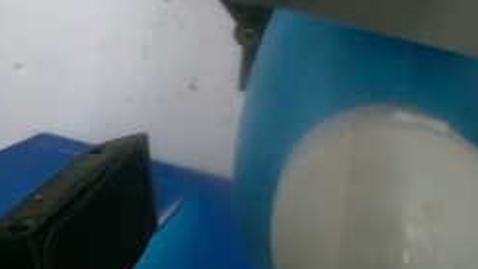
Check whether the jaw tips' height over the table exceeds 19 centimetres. Yes
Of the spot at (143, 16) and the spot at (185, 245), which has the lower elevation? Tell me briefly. The spot at (143, 16) is lower.
